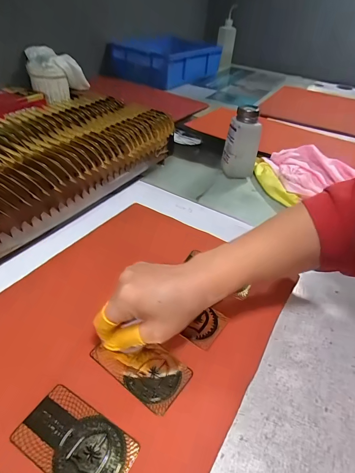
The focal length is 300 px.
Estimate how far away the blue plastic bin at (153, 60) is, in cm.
105.8
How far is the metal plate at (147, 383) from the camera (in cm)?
27.2
